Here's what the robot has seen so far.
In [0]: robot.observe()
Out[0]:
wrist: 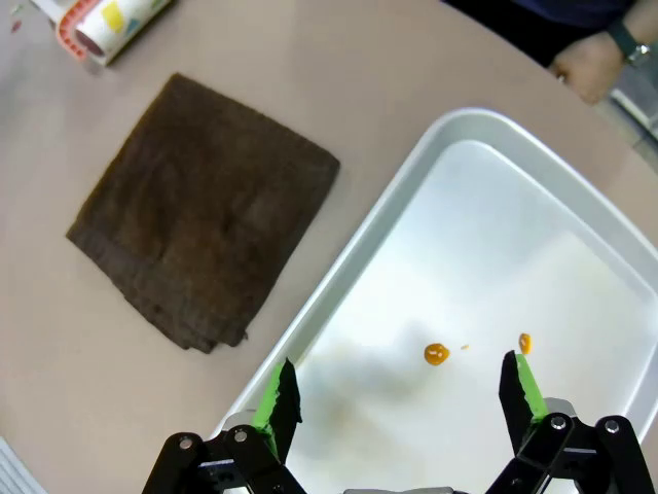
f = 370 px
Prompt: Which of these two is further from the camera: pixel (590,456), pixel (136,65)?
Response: pixel (136,65)

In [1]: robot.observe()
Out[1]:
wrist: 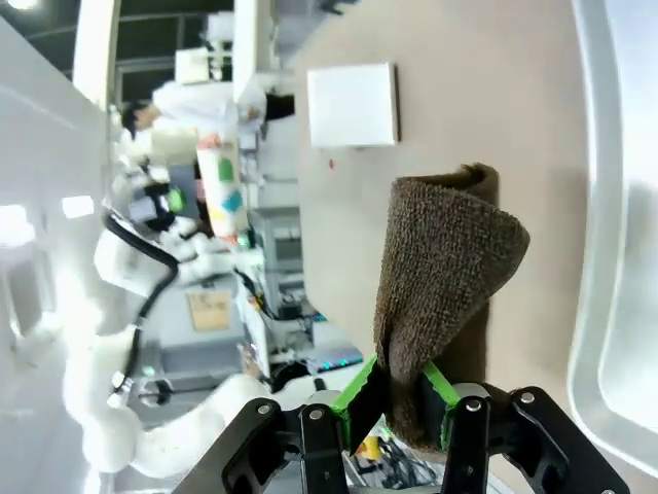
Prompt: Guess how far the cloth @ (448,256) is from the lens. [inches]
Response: 3.8

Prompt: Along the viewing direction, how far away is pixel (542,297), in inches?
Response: 10.8

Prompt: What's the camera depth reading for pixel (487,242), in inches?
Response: 3.6

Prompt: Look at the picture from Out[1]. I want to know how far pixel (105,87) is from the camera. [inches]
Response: 147.1

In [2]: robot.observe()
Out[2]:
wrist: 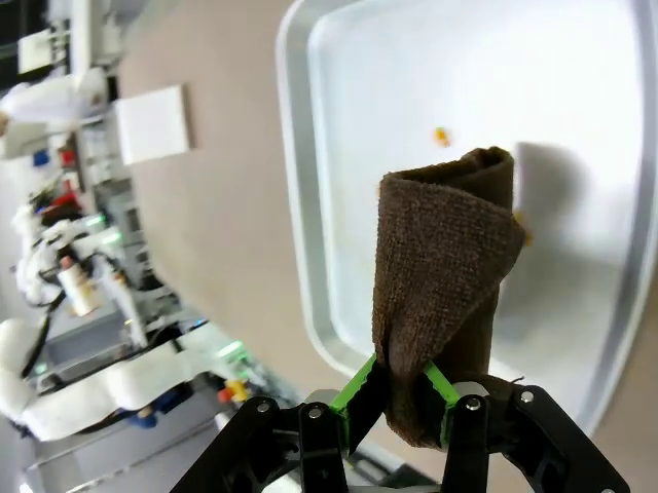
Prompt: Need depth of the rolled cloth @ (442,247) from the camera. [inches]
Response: 4.0

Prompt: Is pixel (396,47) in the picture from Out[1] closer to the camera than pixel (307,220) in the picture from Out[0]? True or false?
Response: false

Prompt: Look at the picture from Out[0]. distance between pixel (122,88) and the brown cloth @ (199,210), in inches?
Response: 6.0

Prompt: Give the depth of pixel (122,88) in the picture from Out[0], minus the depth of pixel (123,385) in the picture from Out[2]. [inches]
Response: -18.6

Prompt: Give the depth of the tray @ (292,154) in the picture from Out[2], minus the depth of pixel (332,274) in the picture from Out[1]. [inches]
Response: -16.4

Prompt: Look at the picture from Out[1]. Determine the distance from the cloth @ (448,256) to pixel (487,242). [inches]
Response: 0.5

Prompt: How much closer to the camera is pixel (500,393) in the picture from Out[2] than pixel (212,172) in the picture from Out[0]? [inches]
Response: 6.0

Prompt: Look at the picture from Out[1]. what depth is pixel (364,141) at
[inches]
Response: 18.1

